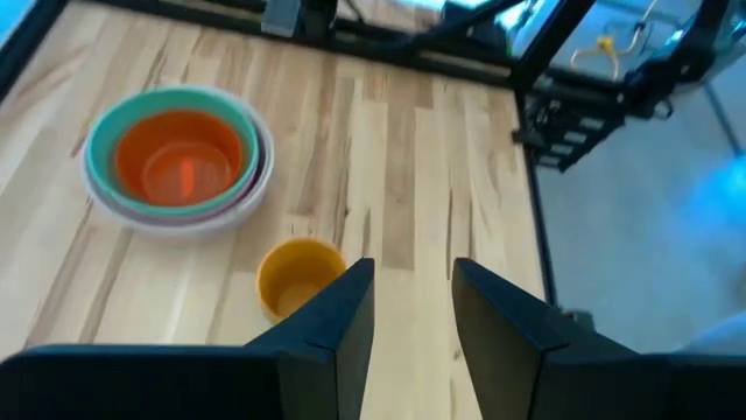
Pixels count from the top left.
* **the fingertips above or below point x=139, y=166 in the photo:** Below.
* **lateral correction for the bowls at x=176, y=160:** Left.
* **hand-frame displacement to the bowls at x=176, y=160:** Left by 23.6 cm, down by 3.1 cm, forward by 32.0 cm.
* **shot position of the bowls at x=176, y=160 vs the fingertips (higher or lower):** Higher.
